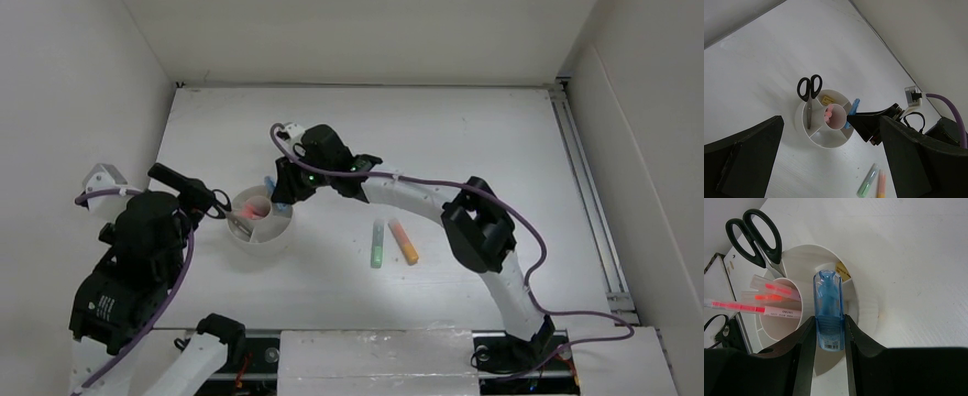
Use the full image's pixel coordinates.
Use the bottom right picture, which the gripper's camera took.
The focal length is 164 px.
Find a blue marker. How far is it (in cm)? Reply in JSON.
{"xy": [829, 309], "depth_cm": 12.6}
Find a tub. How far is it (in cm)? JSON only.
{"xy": [867, 305], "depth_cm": 16.6}
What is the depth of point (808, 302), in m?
0.150
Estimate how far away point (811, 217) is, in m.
0.305
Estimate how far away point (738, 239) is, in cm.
42.0
